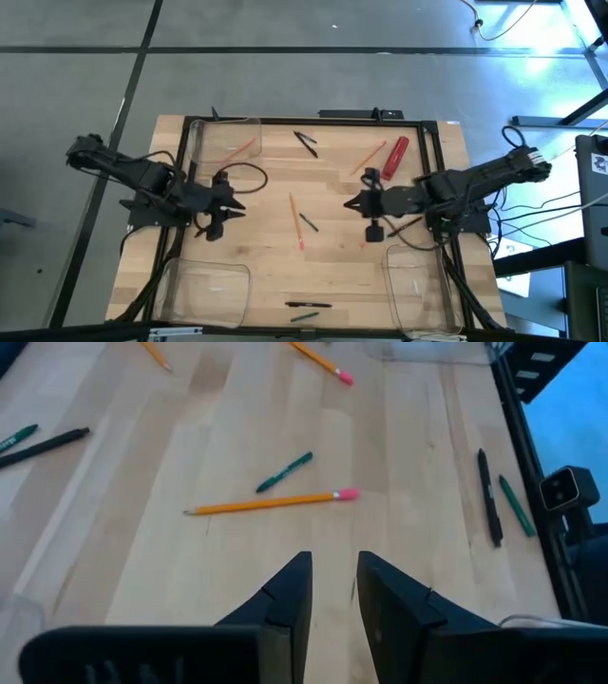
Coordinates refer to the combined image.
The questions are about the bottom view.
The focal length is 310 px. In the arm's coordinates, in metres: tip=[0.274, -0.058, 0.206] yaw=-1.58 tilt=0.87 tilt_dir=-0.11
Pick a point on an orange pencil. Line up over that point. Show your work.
Orange pencil: pixel (271, 504)
Spot straight below the gripper: (292, 647)
Gap right in the image ≈ -0.028 m
Gap up in the image ≈ 0.154 m
Image right, in the arm's axes = (cos(yaw), sin(yaw)) = (cos(-1.58), sin(-1.58)) = (-0.009, -1.000)
Image up, in the arm's axes = (-sin(yaw), cos(yaw)) = (1.000, -0.009)
Move = gap right × image right + gap up × image up = -0.028 × (-0.009, -1.000) + 0.154 × (1.000, -0.009) = (0.154, 0.027) m
Target = tip + move = (0.274, -0.058) + (0.154, 0.027) = (0.428, -0.031) m
Length of the move = √(0.154² + 0.027²) = 0.156 m
Lined up already (within 0.02 m)? 0.156 ≥ 0.02, so no
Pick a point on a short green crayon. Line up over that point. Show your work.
Short green crayon: pixel (286, 472)
Spot straight below the gripper: (292, 647)
Gap right in the image ≈ -0.012 m
Gap up in the image ≈ 0.200 m
Image right, in the arm's axes = (cos(yaw), sin(yaw)) = (cos(-1.58), sin(-1.58)) = (-0.009, -1.000)
Image up, in the arm's axes = (-sin(yaw), cos(yaw)) = (1.000, -0.009)
Move = gap right × image right + gap up × image up = -0.012 × (-0.009, -1.000) + 0.200 × (1.000, -0.009) = (0.200, 0.010) m
Target = tip + move = (0.274, -0.058) + (0.200, 0.010) = (0.474, -0.048) m
Length of the move = √(0.200² + 0.010²) = 0.200 m
Lined up already (within 0.02 m)? 0.200 ≥ 0.02, so no
